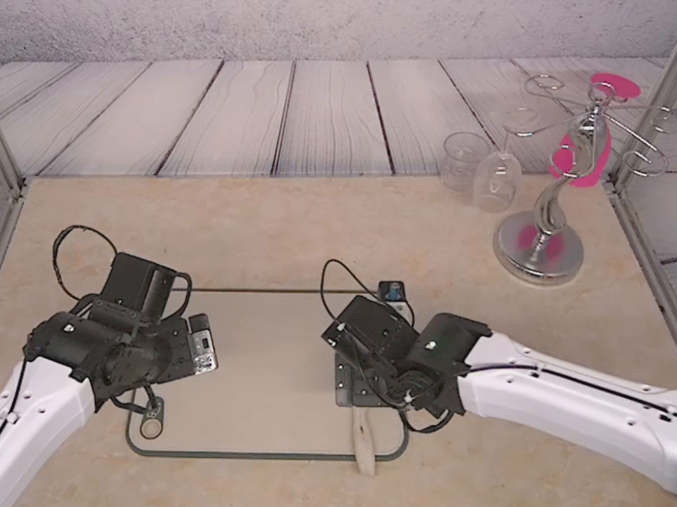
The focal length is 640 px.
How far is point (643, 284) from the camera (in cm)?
108.1
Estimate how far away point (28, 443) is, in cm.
48.0
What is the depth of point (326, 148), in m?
1.225
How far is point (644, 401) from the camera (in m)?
0.478
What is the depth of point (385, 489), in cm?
86.2
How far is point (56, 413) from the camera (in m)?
0.504
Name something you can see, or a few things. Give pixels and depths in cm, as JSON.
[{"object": "clear drinking glass", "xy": [460, 150], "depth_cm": 121.9}, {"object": "clear wine glass", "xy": [496, 177], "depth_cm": 103.7}, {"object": "chrome pink glass holder stand", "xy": [529, 248], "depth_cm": 111.8}]
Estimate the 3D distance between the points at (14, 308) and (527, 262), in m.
0.877
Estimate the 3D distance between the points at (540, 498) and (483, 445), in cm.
9.4
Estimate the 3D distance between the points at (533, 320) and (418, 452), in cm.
30.3
